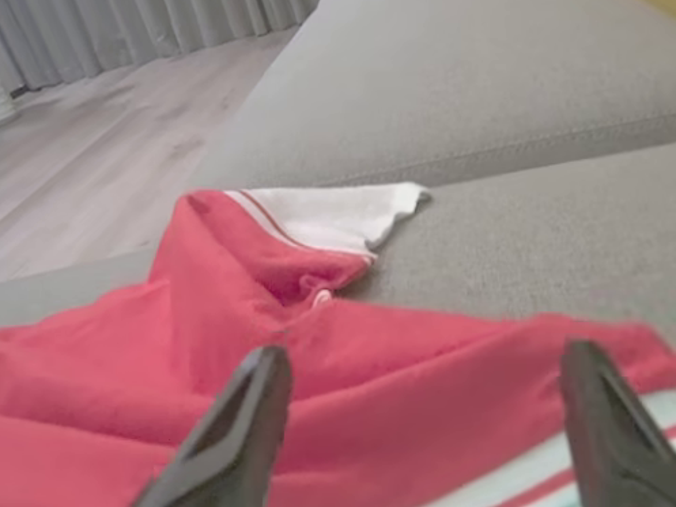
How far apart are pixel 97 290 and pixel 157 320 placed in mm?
100

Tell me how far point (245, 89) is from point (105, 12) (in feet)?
5.028

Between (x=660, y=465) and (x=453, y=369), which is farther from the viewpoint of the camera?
(x=453, y=369)

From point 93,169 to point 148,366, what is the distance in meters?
2.022

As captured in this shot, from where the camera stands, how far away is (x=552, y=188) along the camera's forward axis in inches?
14.27

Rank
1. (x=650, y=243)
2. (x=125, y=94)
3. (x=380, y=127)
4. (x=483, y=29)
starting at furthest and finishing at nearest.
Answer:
(x=125, y=94) > (x=483, y=29) > (x=380, y=127) > (x=650, y=243)

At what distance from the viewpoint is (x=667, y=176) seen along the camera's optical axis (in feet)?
1.103

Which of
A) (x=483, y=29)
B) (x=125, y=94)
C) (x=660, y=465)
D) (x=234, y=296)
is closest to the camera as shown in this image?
(x=660, y=465)

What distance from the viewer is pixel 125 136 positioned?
242.0 centimetres

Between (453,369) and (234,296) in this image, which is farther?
(234,296)

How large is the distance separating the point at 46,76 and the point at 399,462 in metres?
4.194

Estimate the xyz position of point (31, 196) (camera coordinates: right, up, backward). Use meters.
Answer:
(-0.877, 0.159, -2.070)

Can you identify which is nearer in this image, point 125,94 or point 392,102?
point 392,102

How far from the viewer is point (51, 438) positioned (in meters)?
0.221

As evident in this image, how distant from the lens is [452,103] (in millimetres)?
605

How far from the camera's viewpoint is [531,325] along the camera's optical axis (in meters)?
0.173

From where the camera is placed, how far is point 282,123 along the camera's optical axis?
691 millimetres

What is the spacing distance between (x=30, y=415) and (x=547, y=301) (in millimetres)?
198

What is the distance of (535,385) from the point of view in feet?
0.557

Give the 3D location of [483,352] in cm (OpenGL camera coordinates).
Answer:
(3.8, -2.6, -17.2)

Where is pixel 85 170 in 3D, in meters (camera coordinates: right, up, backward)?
(-0.761, 0.246, -2.169)

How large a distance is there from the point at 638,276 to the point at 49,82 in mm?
4152

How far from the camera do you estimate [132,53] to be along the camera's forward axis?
3.804 m
